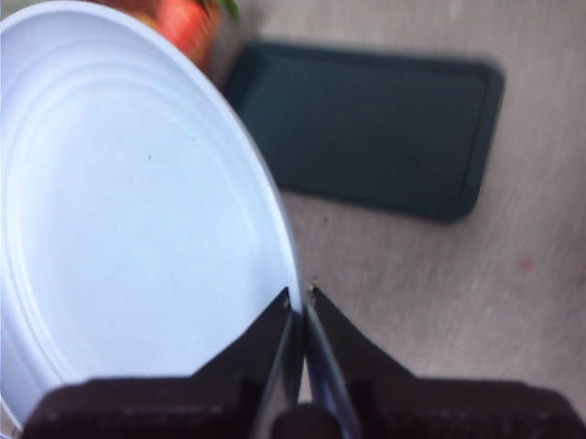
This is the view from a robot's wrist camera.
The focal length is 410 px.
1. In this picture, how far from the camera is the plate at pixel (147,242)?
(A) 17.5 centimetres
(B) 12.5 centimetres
(A)
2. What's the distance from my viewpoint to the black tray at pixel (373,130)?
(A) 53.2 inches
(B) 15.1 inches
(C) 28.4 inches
(B)
